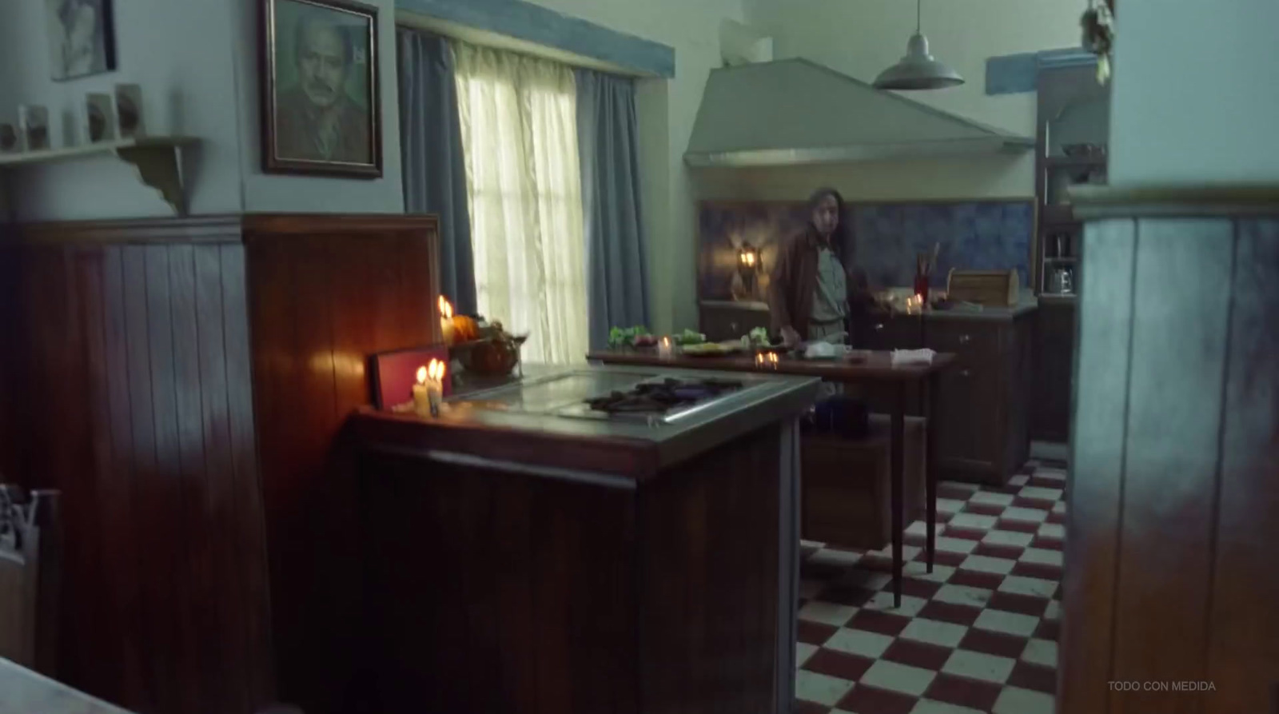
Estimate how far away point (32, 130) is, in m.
2.410
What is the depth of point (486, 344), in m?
2.797
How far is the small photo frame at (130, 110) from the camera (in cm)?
219.1
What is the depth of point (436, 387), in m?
2.389
